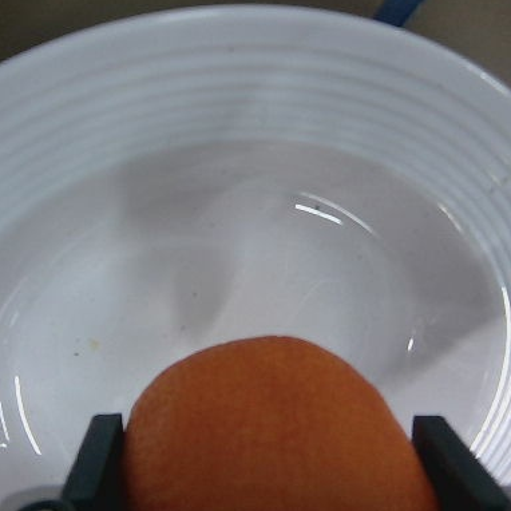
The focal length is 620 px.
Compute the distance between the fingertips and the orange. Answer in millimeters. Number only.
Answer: 39
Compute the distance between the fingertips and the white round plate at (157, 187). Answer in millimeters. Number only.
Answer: 72
